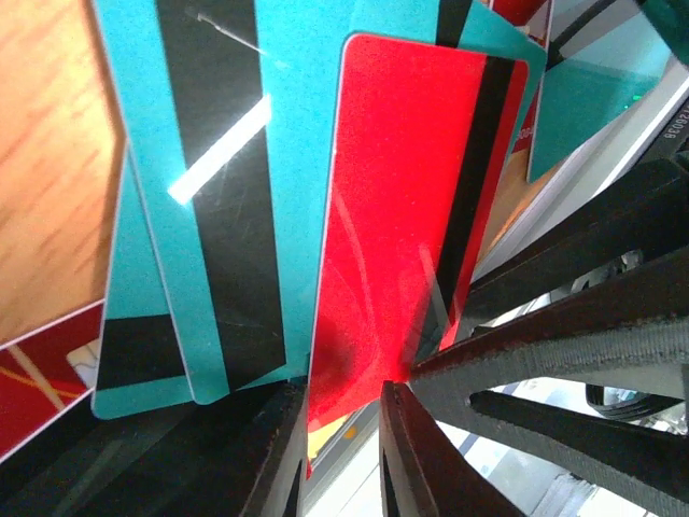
### Range to pixel [164, 325]?
2.6 inches

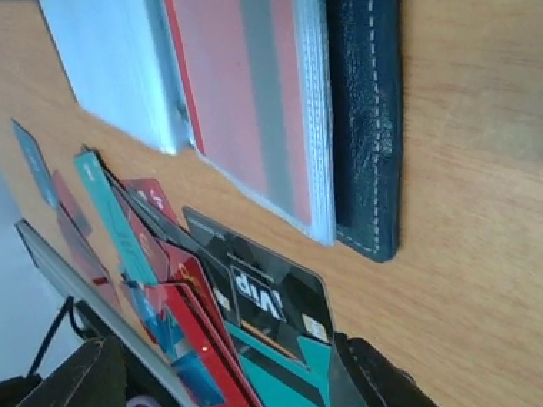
### Range to pixel [176, 107]?
6.9 inches

